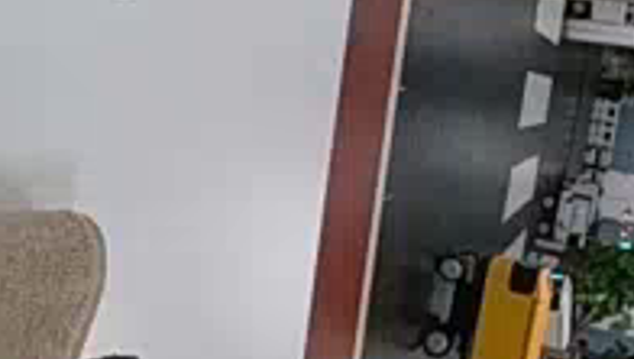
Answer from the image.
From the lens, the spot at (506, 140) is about 614 cm away.
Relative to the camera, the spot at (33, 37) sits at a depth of 31 cm.
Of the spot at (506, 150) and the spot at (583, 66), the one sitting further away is the spot at (583, 66).
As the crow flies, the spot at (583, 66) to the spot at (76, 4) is 1128 cm.
